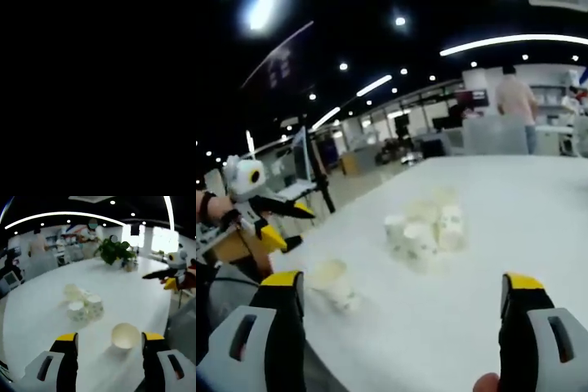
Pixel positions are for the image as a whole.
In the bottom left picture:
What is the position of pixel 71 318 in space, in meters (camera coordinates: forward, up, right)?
(0.287, -0.083, -0.092)

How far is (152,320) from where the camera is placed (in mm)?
299

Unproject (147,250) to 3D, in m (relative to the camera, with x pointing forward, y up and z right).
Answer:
(4.104, 2.669, 2.841)

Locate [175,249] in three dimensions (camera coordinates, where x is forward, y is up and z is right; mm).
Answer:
(2789, 2488, 4069)

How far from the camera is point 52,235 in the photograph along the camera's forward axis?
138.67 inches

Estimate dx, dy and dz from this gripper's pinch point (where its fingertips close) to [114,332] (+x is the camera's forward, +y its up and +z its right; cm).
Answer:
(6.4, -3.6, 2.5)

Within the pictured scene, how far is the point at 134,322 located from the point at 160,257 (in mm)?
3153

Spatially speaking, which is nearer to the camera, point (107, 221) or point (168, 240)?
point (168, 240)

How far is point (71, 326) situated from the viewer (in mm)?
307

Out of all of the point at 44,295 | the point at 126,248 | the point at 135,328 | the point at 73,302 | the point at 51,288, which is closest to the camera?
the point at 135,328

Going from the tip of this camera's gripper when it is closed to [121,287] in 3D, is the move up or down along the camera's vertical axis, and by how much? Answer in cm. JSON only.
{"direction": "up", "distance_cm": 9.7}

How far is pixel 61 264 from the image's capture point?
254.7cm

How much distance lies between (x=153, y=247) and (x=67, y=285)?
5.417m

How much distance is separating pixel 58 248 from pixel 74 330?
15.384ft

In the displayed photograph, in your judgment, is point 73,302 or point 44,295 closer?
point 73,302

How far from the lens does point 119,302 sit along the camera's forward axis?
16.22 inches

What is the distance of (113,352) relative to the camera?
214 millimetres

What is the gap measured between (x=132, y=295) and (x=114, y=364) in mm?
369

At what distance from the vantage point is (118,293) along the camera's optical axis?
18.63 inches

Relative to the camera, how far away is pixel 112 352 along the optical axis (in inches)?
8.43

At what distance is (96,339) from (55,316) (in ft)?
0.693

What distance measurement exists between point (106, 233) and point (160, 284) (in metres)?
6.646

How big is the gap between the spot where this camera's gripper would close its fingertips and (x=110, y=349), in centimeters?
15.6

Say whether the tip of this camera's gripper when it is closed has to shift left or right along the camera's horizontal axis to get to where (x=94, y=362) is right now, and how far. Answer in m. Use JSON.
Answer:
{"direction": "left", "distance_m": 0.029}

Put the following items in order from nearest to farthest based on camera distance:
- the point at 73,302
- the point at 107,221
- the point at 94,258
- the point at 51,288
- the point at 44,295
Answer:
the point at 73,302 → the point at 44,295 → the point at 51,288 → the point at 94,258 → the point at 107,221

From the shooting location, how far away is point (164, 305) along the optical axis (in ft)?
1.194

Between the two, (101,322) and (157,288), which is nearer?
(101,322)
